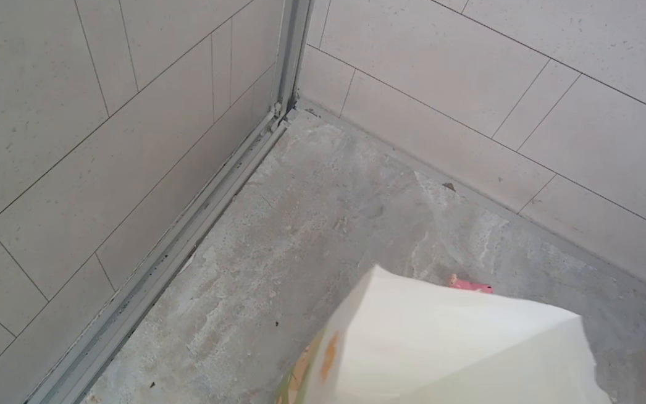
(1) 0.8 meters — is the surface at x=525, y=34 closer than that to the camera? (yes/no)
Solution: yes
(2) Which of these two is further from the camera: the surface at x=520, y=101, the surface at x=15, y=244? Answer in a sentence.
Solution: For the surface at x=520, y=101 versus the surface at x=15, y=244, the deeper object is the surface at x=520, y=101.
(3) Which is closer to where the photo was taken from, the surface at x=276, y=91 or the surface at x=551, y=44? Answer in a sentence.
Solution: Between the surface at x=276, y=91 and the surface at x=551, y=44, the one closer to the camera is the surface at x=551, y=44.
(4) I need to know: is the surface at x=206, y=287 over 0.3 meters from the camera? (yes/no)
Solution: yes
(5) Estimate how far from the lens the surface at x=612, y=183 is. Answer in m. No need to be exact. Answer in a sentence.
Solution: The surface at x=612, y=183 lies at roughly 0.55 meters from the camera.
(6) How far off is the surface at x=520, y=101 from the surface at x=15, y=244 (m)? No need to be exact. Answer in a sentence.
Solution: From the surface at x=15, y=244 to the surface at x=520, y=101 it is 0.55 meters.
(7) Estimate how far the surface at x=551, y=44 lies from the surface at x=525, y=34 in the physical scene. Answer in m. No need to be exact. Answer in a sentence.
Solution: The segment joining the surface at x=525, y=34 and the surface at x=551, y=44 has a length of 0.03 meters.
